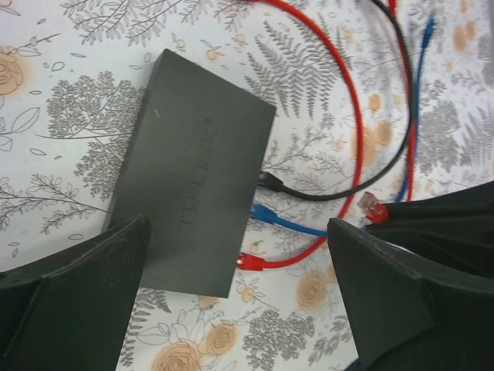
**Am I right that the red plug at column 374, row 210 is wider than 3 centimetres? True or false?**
False

